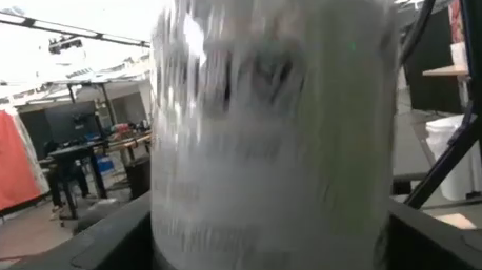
1. How far off are the gripper fingertips from the silver canned beverage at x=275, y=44 (centimeters)?
Around 5.8 centimeters to the silver canned beverage.
